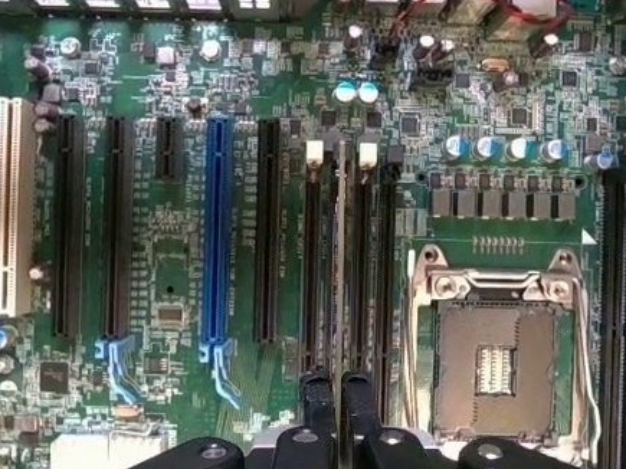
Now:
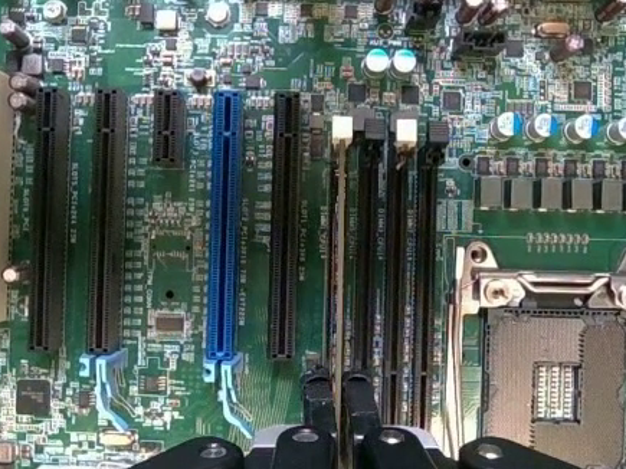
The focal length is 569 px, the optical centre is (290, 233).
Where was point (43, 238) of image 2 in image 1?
[63, 242]
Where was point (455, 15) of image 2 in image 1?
[412, 52]
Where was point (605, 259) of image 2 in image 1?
[537, 259]
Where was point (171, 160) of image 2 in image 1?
[171, 176]
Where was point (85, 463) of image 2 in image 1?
[99, 432]
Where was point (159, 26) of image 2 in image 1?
[159, 60]
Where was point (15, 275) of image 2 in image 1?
[39, 273]
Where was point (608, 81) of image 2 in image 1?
[541, 108]
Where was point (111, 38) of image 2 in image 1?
[119, 70]
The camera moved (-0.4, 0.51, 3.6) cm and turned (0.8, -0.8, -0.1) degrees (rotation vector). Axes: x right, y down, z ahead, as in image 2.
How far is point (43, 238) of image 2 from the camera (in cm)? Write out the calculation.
In image 1: (63, 242)
Lens distortion: small
With the camera's turn undone = (63, 242) rotated by (-0.8, 0.8, 0.1) degrees = (72, 249)
Disparity in x = 72 - 43 = 29 px
Pixels from centre = 72 - 290 = -218 px
Depth = (focal length × move right - pixels from centre × move ahead) / disparity = (569 × (-0.4) - (-218) × 3.6) / 29 = (-227.6 - (-784.8)) / 29 = 557.2 / 29 = 19.2 cm
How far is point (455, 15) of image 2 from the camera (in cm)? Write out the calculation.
In image 1: (412, 52)
Lens distortion: small
With the camera's turn undone = (412, 52) rotated by (-0.8, 0.8, 0.1) degrees = (420, 60)
Disparity in y = 60 - 15 = 45 px
Pixels from centre = 60 - 233 = -173 px
Depth = (focal length × move down - pixels from centre × move ahead) / disparity = (569 × 0.51 - (-173) × 3.6) / 45 = (290.19 - (-622.8)) / 45 = 912.99 / 45 = 20.3 cm
